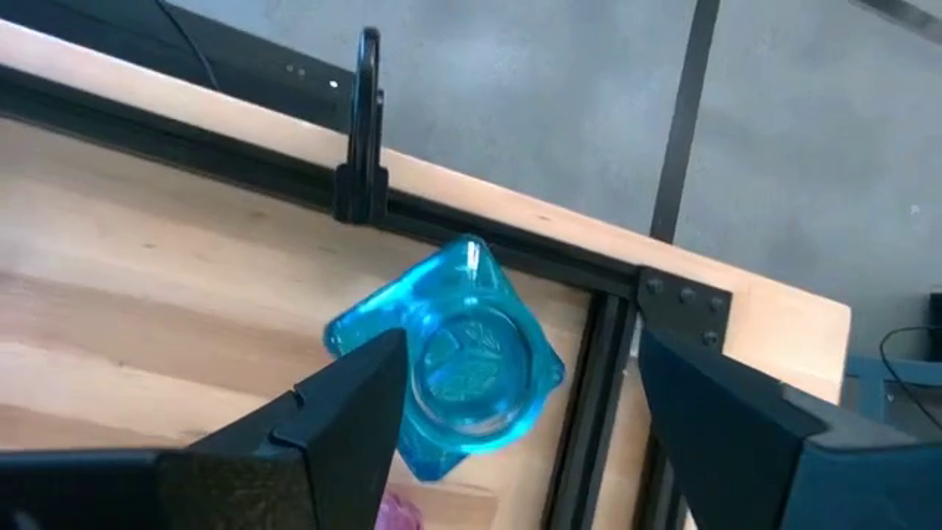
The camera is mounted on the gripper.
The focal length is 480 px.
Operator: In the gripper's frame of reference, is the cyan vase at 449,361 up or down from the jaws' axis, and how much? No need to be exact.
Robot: 14 millimeters down.
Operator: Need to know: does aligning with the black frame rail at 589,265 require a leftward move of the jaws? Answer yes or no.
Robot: No.
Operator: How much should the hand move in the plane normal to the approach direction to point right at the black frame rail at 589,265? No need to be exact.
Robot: 50 millimeters right; 37 millimeters down.
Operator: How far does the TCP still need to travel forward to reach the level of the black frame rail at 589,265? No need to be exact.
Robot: Approx. 152 millimeters.
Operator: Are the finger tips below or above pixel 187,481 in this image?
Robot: Above.
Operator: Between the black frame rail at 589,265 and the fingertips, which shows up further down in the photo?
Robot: The fingertips.
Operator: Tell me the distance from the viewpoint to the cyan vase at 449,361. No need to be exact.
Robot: Approx. 130 millimeters.
